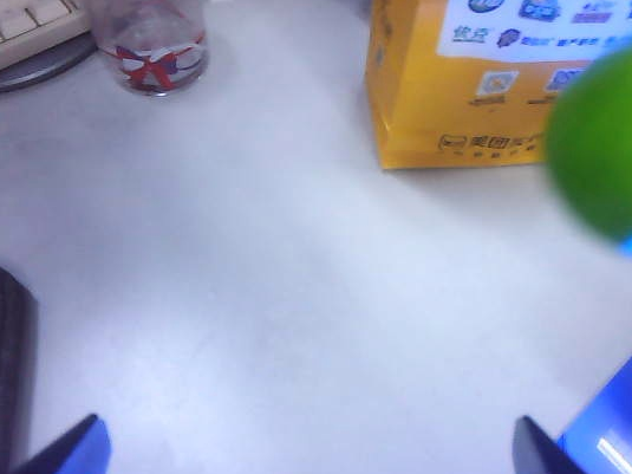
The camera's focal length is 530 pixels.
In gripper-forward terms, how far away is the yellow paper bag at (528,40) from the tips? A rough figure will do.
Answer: Around 22 cm.
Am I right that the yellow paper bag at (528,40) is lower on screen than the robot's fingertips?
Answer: No.
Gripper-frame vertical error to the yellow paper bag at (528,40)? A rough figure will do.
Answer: Up 2 cm.
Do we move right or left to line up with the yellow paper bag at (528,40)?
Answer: Right.
